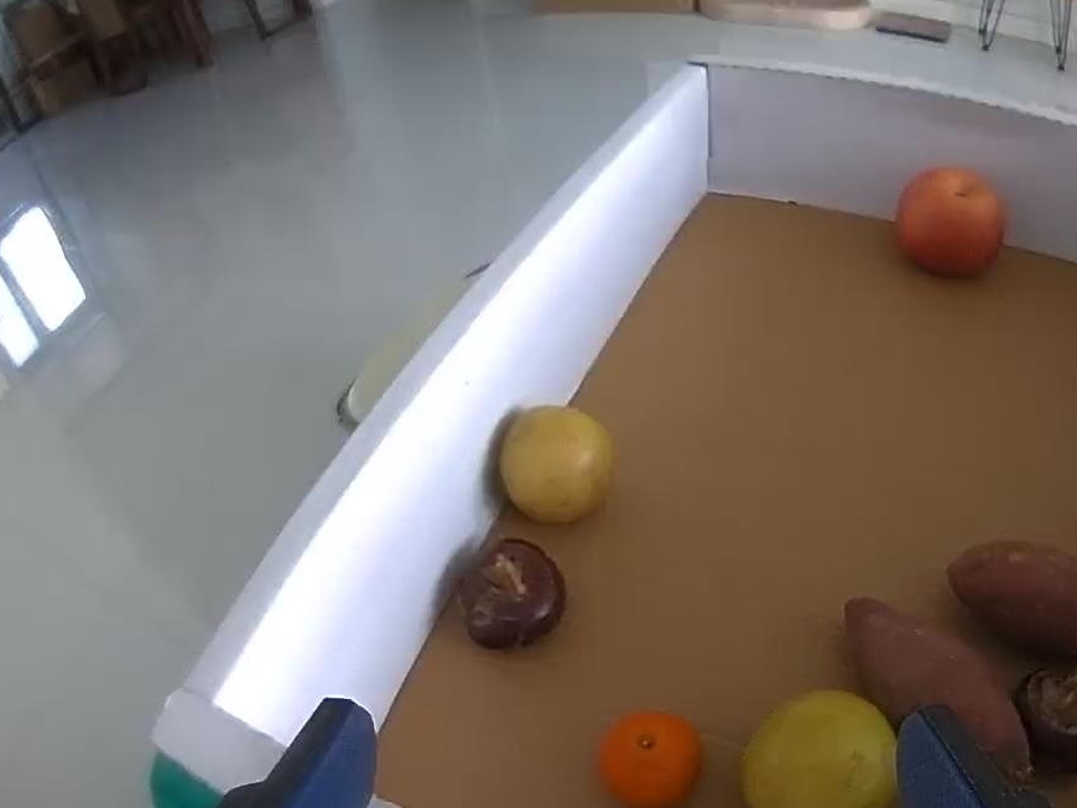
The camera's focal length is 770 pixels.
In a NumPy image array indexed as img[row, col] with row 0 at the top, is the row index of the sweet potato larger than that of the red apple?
yes
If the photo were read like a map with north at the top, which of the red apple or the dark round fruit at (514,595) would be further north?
the red apple
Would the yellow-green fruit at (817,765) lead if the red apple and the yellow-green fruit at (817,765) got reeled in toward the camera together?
yes
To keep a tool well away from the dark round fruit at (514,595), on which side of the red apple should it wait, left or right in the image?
right
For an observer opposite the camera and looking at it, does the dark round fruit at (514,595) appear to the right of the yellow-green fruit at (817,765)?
yes
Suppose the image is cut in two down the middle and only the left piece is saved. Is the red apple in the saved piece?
no
